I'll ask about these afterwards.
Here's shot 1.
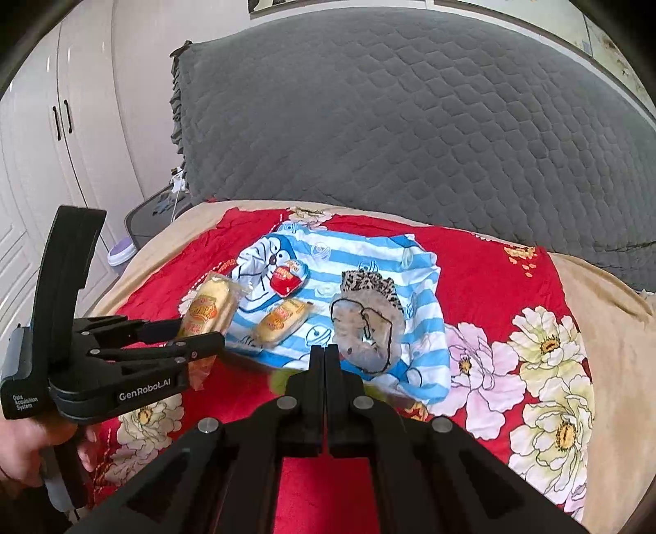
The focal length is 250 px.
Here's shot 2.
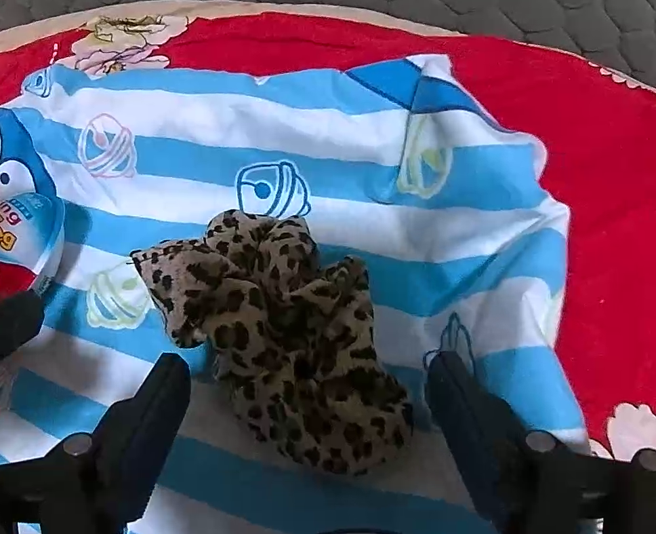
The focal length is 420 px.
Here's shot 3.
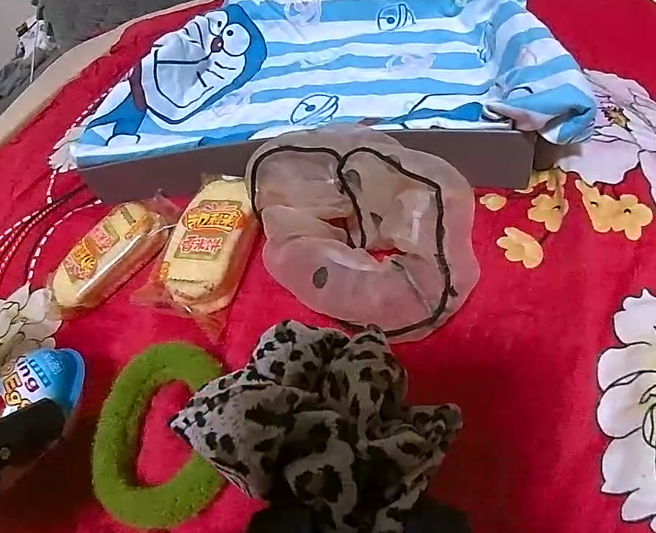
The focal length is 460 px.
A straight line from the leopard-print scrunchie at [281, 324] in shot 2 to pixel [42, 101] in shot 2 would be 19.1 centimetres long.
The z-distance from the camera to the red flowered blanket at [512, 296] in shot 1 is 33.7 centimetres.
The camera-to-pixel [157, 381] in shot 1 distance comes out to 10.6 centimetres.
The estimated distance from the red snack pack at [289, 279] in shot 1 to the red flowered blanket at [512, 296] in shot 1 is 37.3 centimetres.
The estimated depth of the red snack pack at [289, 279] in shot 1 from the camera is 38.5 centimetres.
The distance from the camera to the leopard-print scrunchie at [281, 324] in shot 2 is 12.4 centimetres.
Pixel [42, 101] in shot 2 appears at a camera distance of 18.0 centimetres.
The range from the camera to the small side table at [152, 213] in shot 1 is 85.4 centimetres.
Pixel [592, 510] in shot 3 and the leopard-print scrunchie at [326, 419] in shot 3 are 11.1 centimetres apart.
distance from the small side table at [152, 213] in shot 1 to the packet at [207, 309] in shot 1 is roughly 97.7 centimetres
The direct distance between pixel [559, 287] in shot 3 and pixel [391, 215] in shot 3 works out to 7.9 centimetres.
